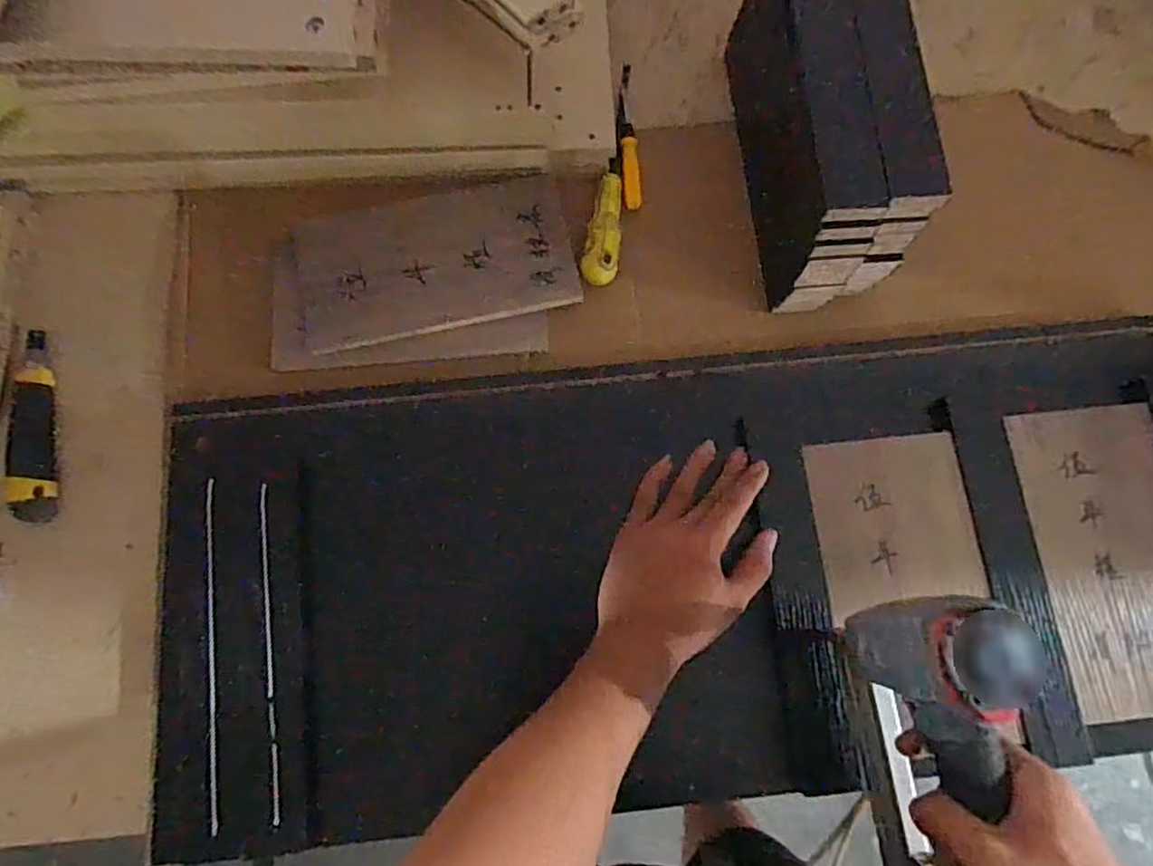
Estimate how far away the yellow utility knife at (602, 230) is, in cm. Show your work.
Edge pixels: (618, 162), (591, 286)
Real size across the view: about 12.1 cm
Apparent size = sqrt((618 - 591)^2 + (286 - 162)^2) = 127 px
Focal length: about 670 px
Depth = focal length * real size / apparent size = 670 * 12.1 / 127 = 63.8 cm
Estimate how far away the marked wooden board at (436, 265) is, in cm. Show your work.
Edge pixels: (299, 290), (569, 237)
Real size across the view: about 25.2 cm
Apparent size = sqrt((569 - 299)^2 + (290 - 237)^2) = 275 px
Depth = focal length * real size / apparent size = 670 * 25.2 / 275 = 61.4 cm
